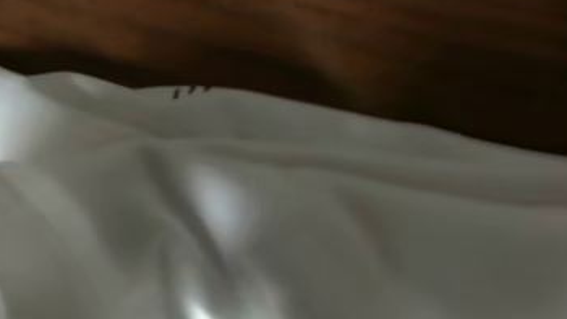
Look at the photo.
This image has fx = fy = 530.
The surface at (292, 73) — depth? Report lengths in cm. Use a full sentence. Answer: The surface at (292, 73) has a depth from the camera of 16.2 cm.
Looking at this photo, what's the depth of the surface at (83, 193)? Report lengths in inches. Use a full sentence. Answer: The z-distance from the camera to the surface at (83, 193) is 5.4 in.
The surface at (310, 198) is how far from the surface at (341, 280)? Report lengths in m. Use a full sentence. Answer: Taking depth into account, the surface at (341, 280) and the surface at (310, 198) are 0.023 m apart.
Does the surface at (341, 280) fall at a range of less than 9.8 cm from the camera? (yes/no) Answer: No.
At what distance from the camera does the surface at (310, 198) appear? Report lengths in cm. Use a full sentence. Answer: The estimated depth of the surface at (310, 198) from the camera is 14.0 cm.
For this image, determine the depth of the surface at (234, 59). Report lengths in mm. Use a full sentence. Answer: The range from the camera to the surface at (234, 59) is 165 mm.
